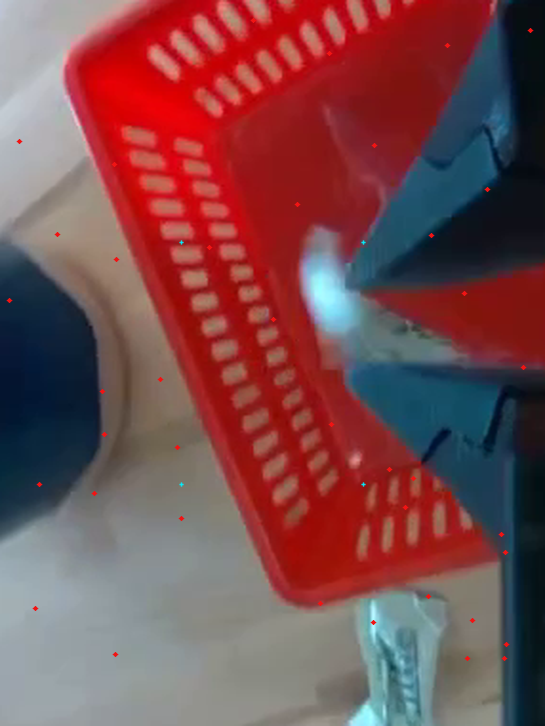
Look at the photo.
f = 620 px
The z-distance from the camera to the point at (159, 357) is 22.3 cm.
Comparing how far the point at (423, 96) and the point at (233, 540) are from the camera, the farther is the point at (233, 540).
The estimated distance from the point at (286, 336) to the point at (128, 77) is 8.6 cm.
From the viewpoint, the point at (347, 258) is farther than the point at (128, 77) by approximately 3.0 cm.
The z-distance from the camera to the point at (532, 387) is 6.4 cm.
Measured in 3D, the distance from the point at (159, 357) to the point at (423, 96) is 12.1 cm.
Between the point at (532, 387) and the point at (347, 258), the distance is 13.4 cm.
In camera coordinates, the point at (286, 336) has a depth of 19.8 cm.
